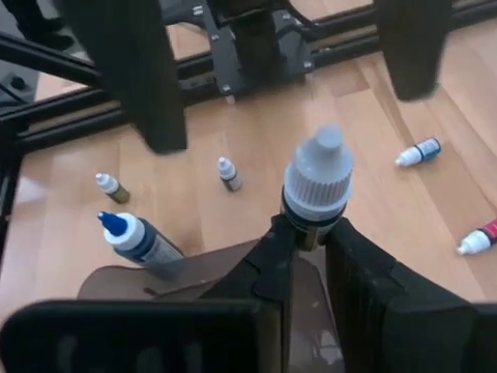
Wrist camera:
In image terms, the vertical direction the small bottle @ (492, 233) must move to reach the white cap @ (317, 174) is up.
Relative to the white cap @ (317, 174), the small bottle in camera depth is farther.
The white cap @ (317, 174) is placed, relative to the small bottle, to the left in this shot.
